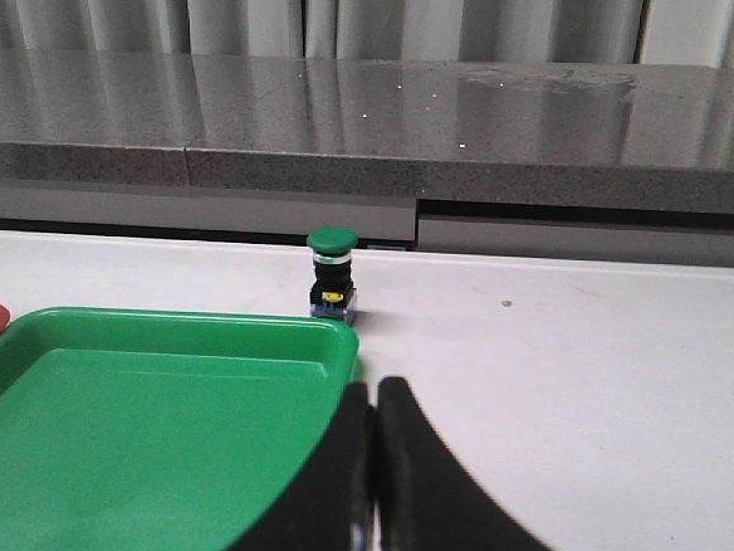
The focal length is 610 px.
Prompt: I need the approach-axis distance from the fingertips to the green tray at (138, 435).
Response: 0.217 m ahead.

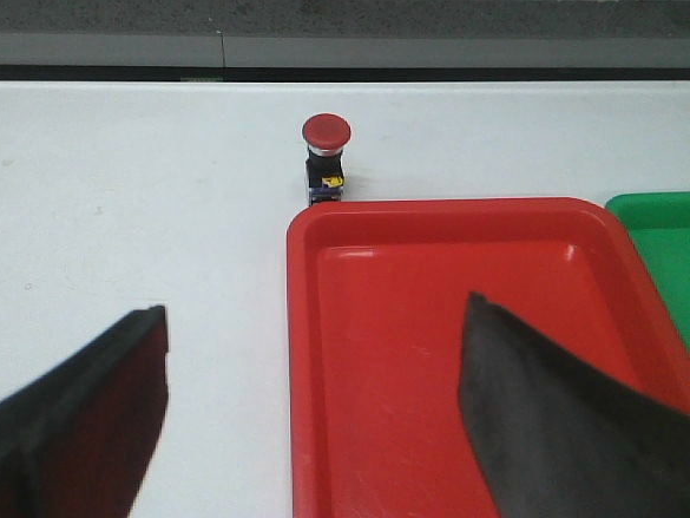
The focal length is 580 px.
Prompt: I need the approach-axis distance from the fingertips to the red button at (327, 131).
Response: 0.351 m ahead.

